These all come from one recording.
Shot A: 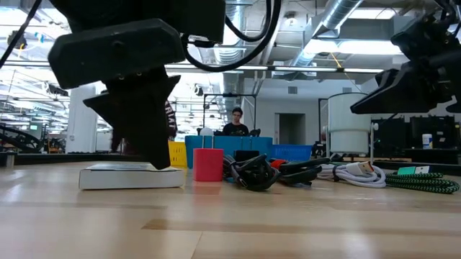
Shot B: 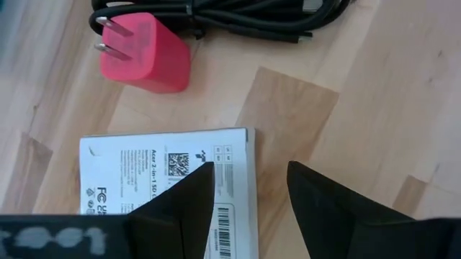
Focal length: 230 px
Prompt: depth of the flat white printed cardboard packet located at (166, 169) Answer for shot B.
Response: About 5.1 in

